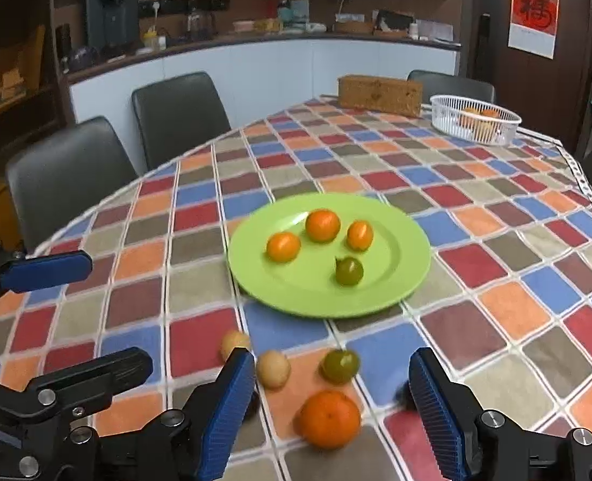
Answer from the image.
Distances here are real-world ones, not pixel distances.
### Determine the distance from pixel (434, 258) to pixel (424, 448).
224 millimeters

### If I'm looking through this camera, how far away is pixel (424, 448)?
186 millimeters

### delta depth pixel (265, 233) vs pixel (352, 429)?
210 millimeters

